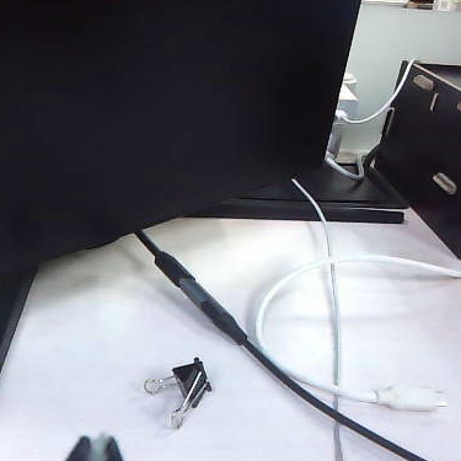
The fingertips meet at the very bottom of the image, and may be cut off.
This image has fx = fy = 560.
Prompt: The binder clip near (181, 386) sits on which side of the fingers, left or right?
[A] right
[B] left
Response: A

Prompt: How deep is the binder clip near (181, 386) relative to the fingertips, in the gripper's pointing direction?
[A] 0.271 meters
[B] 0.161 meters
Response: B

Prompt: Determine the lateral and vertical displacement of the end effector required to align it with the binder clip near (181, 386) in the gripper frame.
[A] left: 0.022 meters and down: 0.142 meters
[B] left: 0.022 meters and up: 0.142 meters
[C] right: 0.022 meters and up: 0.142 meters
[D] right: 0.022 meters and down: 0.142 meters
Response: D

